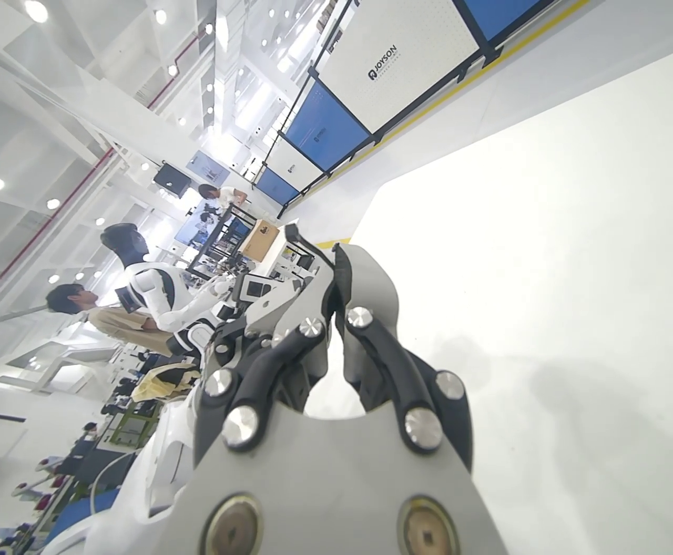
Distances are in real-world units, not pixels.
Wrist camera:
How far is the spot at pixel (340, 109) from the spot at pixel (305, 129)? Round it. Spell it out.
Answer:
Sixty-nine centimetres.
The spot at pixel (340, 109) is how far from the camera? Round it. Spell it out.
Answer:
Two hundred eighty centimetres.
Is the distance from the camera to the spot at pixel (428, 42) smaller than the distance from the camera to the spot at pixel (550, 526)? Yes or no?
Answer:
No.
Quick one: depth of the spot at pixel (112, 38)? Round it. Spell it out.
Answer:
Two hundred eighty-eight centimetres.
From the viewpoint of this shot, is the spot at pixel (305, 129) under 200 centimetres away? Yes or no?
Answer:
No.
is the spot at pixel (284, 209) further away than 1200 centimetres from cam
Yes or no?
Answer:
No.
